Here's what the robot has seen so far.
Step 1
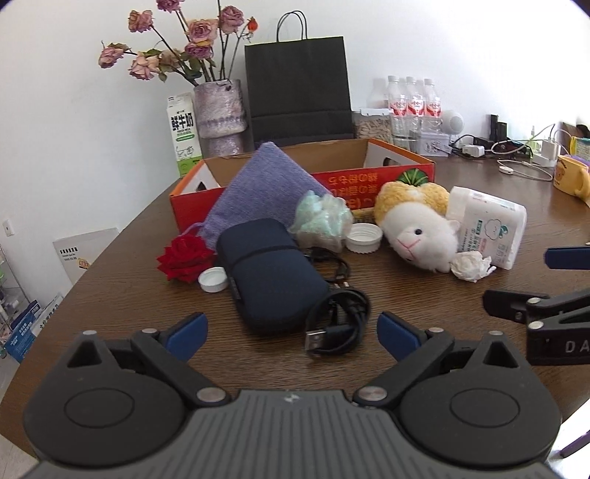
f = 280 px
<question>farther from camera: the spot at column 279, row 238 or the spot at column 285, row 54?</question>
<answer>The spot at column 285, row 54</answer>
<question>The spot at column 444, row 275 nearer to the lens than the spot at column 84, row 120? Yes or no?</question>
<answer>Yes</answer>
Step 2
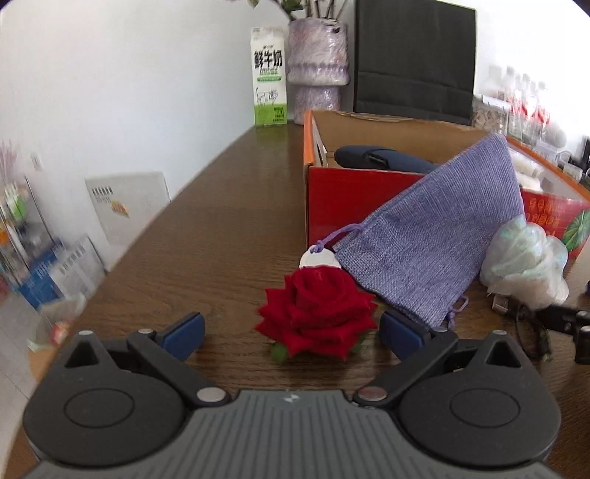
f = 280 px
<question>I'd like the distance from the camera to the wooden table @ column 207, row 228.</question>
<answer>9.8 inches</answer>
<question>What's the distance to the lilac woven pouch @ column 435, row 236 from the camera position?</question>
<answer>6.8 inches</answer>
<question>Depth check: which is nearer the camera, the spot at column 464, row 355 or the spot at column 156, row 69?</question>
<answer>The spot at column 464, row 355</answer>
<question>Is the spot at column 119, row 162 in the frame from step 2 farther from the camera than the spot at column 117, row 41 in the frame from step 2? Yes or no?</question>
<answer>Yes</answer>
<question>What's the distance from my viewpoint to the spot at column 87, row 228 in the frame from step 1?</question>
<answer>34.6 inches</answer>
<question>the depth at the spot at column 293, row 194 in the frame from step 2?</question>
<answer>11.6 inches</answer>
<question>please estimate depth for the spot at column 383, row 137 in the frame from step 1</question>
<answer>26.3 inches</answer>
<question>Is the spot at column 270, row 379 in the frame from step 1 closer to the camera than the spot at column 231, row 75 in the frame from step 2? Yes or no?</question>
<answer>Yes</answer>
